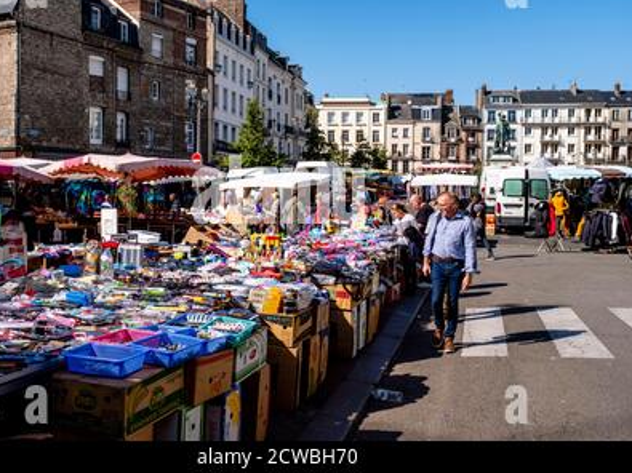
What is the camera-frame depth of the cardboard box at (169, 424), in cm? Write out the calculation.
Edge pixels: (175, 411), (174, 441)
Actual span across the view ≈ 17.6 cm
Span in the image = √((175 − 174)² + (441 − 411)²) = 30 px
Focal length ≈ 690 px
Distance from the camera = focal length × actual span ÷ span in the image = 690 × 17.6 ÷ 30 = 404.8 cm
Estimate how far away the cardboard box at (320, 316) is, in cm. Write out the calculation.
Edge pixels: (321, 298), (321, 331)
Actual span across the view ≈ 32.3 cm
Span in the image = 331 − 298 = 33 px
Distance from the camera = focal length × actual span ÷ span in the image = 690 × 32.3 ÷ 33 = 675.4 cm
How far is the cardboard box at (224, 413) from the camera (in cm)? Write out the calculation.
Edge pixels: (234, 385), (234, 441)
Actual span across the view ≈ 36.1 cm
Span in the image = 441 − 385 = 56 px
Distance from the camera = focal length × actual span ÷ span in the image = 690 × 36.1 ÷ 56 = 444.8 cm
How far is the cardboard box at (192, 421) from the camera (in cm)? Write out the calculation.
Edge pixels: (192, 407), (191, 441)
Actual span across the view ≈ 20.7 cm
Span in the image = √((192 − 191)² + (441 − 407)²) = 34 px
Distance from the camera = focal length × actual span ÷ span in the image = 690 × 20.7 ÷ 34 = 420.1 cm
